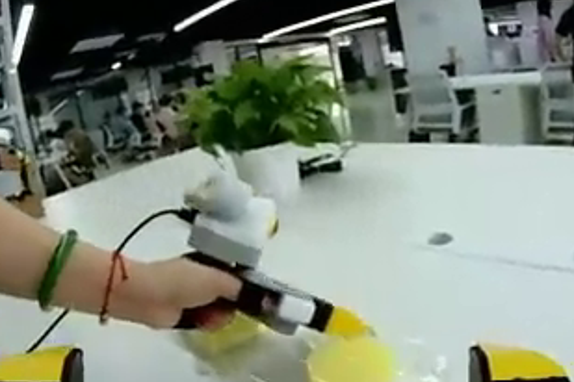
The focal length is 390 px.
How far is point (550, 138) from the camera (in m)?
2.503
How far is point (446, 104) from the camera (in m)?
3.135
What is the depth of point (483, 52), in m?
4.801
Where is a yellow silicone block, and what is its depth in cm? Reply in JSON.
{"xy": [353, 371], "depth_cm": 27.9}
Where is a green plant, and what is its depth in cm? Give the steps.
Position in the image: (262, 104)
Edges: (261, 63), (264, 144)
Span in the image = √((264 − 261)² + (144 − 63)²) = 81 px
True span ≈ 17.6 cm
Distance from the camera = focal length × true span ÷ span in the image = 390 × 17.6 ÷ 81 = 84.7 cm
